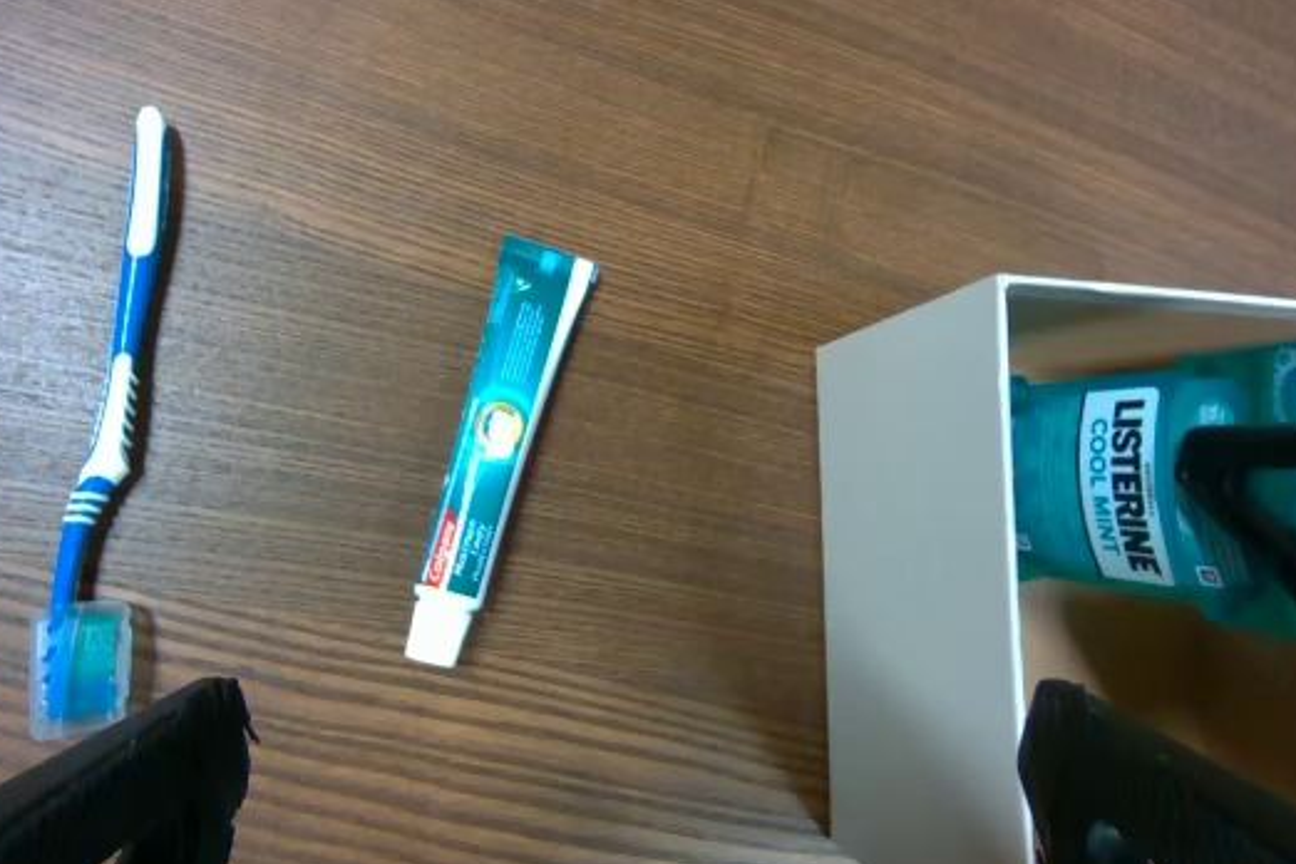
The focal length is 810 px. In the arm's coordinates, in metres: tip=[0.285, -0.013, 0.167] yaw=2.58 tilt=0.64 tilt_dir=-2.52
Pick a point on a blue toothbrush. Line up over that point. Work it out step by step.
Blue toothbrush: pixel (83, 629)
Where the gripper would land: (489, 603)
Offset right in the picture ≈ -0.114 m
Offset up in the picture ≈ -0.005 m
Picture right, in the arm's axes = (cos(yaw), sin(yaw)) = (cos(2.58), sin(2.58)) = (-0.846, 0.533)
Picture up, in the arm's axes = (-sin(yaw), cos(yaw)) = (-0.533, -0.846)
Move = offset right × picture right + offset up × picture up = -0.114 × (-0.846, 0.533) + (-0.005) × (-0.533, -0.846) = (0.099, -0.057) m
Goal = tip + move = (0.285, -0.013) + (0.099, -0.057) = (0.384, -0.070) m
Length of the move = √(0.099² + (-0.057)²) = 0.114 m
Lined up already (within 0.02 m)? 0.114 ≥ 0.02, so no
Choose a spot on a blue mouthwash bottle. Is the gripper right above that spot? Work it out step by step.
Blue mouthwash bottle: pixel (1116, 532)
Where the gripper would land: (489, 603)
Offset right in the picture ≈ 0.161 m
Offset up in the picture ≈ 0.024 m
Picture right, in the arm's axes = (cos(yaw), sin(yaw)) = (cos(2.58), sin(2.58)) = (-0.846, 0.533)
Picture up, in the arm's axes = (-sin(yaw), cos(yaw)) = (-0.533, -0.846)
Move = offset right × picture right + offset up × picture up = 0.161 × (-0.846, 0.533) + 0.024 × (-0.533, -0.846) = (-0.149, 0.066) m
Goal = tip + move = (0.285, -0.013) + (-0.149, 0.066) = (0.136, 0.053) m
Length of the move = √((-0.149)² + 0.066²) = 0.163 m
Lined up (within 0.02 m)? 0.163 ≥ 0.02, so no
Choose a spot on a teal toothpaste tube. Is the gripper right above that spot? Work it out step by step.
Teal toothpaste tube: pixel (542, 279)
Where the gripper would land: (489, 603)
Offset right in the picture ≈ 0.014 m
Offset up in the picture ≈ 0.109 m
Picture right, in the arm's axes = (cos(yaw), sin(yaw)) = (cos(2.58), sin(2.58)) = (-0.846, 0.533)
Picture up, in the arm's axes = (-sin(yaw), cos(yaw)) = (-0.533, -0.846)
Move = offset right × picture right + offset up × picture up = 0.014 × (-0.846, 0.533) + 0.109 × (-0.533, -0.846) = (-0.070, -0.085) m
Goal = tip + move = (0.285, -0.013) + (-0.070, -0.085) = (0.215, -0.098) m
Length of the move = √((-0.070)² + (-0.085)²) = 0.110 m
Lined up (within 0.02 m)? 0.110 ≥ 0.02, so no
